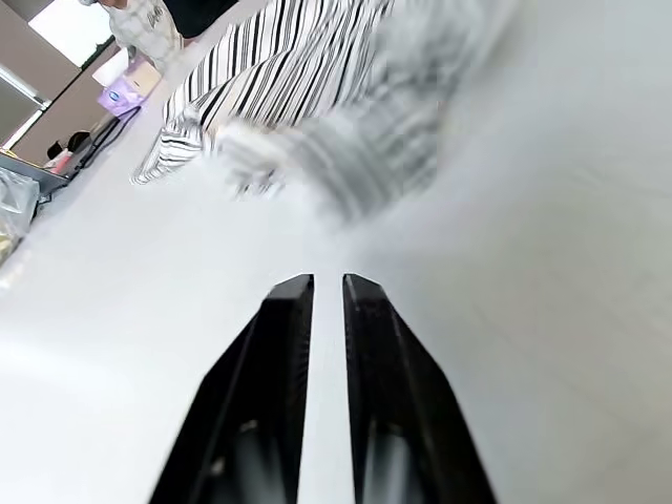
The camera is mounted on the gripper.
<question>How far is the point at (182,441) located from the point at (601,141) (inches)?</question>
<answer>6.4 in.</answer>
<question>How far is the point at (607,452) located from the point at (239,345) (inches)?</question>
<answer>3.8 in.</answer>
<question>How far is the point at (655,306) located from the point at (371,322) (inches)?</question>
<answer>3.4 in.</answer>
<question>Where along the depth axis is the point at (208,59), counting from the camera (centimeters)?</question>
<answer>28.3 cm.</answer>
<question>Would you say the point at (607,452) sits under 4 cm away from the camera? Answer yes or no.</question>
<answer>No.</answer>
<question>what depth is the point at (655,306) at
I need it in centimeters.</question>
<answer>8.9 cm.</answer>
